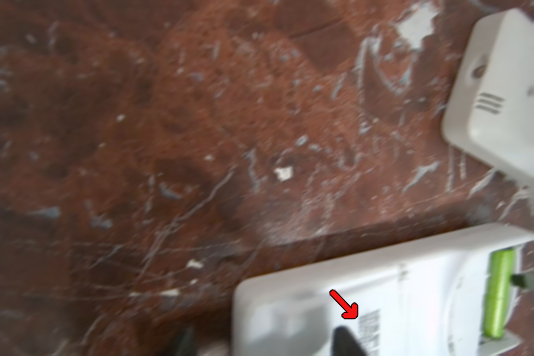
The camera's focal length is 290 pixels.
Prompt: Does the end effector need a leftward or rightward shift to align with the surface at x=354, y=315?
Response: right

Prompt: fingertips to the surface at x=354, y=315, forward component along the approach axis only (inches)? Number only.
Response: 0.4

